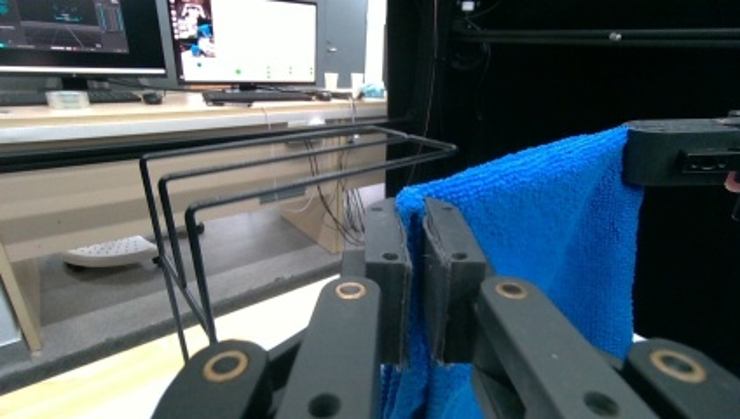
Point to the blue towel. (x=540, y=236)
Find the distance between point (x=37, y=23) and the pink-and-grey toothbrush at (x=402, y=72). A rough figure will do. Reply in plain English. I can't find the pink-and-grey toothbrush in this picture.
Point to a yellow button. I'd need a view that shows the yellow button, and this one doesn't.
